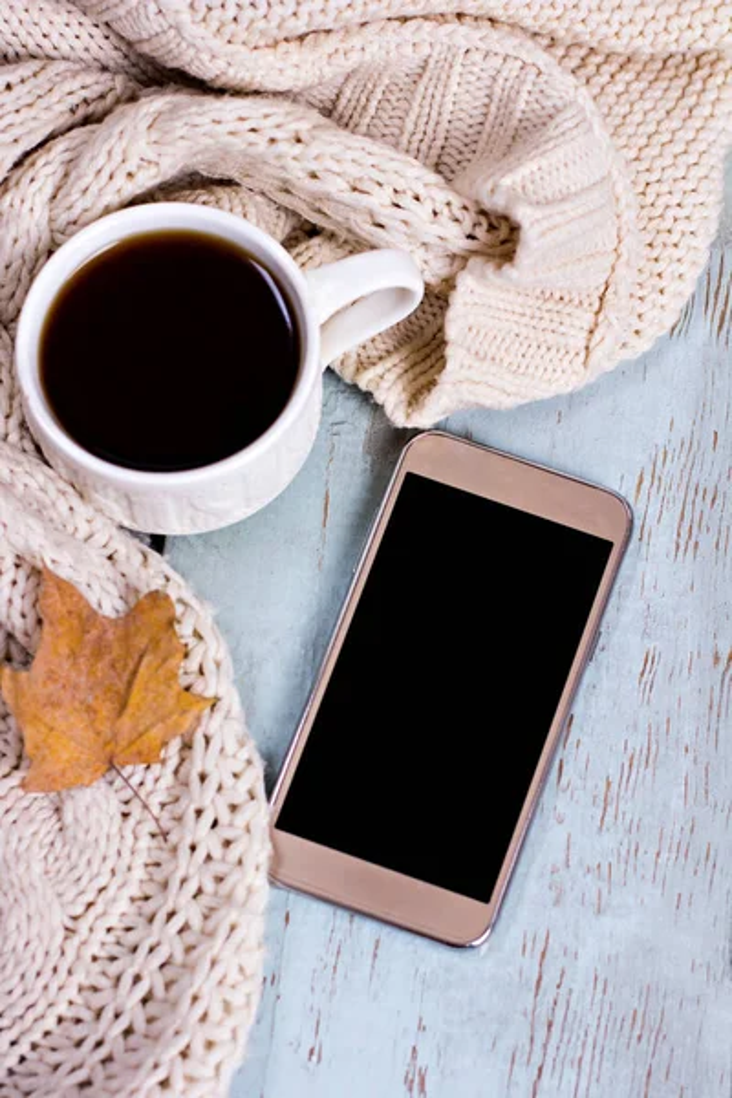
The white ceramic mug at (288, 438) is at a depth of 50.6 cm.
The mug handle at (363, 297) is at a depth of 52.7 cm.
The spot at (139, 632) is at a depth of 53.6 cm.
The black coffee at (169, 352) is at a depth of 51.3 cm.
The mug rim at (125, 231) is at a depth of 50.8 cm.
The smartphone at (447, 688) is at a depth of 56.9 cm.
